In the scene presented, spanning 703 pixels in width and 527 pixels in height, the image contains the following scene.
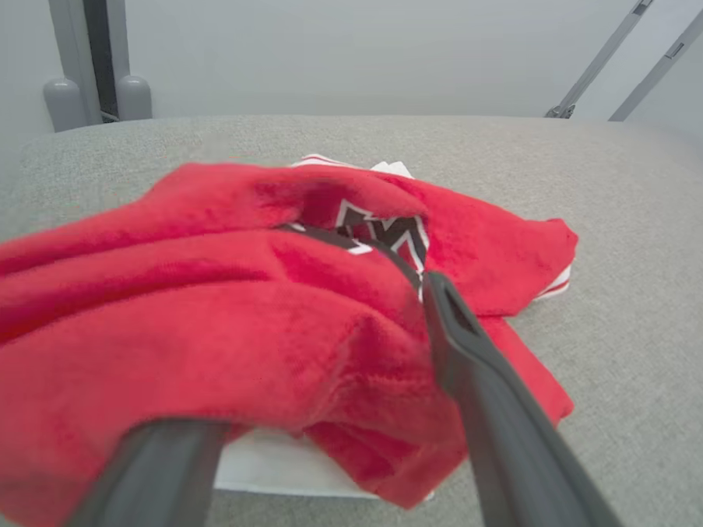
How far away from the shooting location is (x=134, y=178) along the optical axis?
21.8cm

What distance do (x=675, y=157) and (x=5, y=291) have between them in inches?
28.43

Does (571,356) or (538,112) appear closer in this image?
(571,356)

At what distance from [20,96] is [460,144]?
0.50 m

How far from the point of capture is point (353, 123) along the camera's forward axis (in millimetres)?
335

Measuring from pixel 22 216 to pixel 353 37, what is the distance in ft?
1.75

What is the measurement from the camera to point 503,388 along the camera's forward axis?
2.69 inches

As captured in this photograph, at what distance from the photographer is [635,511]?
0.16m

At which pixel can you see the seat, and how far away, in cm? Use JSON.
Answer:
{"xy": [673, 295], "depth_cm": 28.1}

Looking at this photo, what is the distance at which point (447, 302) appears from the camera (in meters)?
0.09

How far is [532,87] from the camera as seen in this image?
2.882 feet

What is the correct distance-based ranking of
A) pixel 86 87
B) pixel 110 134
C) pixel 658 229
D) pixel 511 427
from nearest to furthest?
pixel 511 427
pixel 110 134
pixel 658 229
pixel 86 87

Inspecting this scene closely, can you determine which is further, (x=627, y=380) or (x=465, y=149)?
(x=465, y=149)

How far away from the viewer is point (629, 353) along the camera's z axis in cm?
22.5

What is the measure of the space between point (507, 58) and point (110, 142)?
78.4 centimetres

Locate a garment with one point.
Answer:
[167,310]

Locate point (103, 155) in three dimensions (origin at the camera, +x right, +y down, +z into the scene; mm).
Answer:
(-153, -67, 230)

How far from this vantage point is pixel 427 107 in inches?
30.41

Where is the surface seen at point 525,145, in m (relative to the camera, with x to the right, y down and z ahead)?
(0.180, -0.123, 0.390)
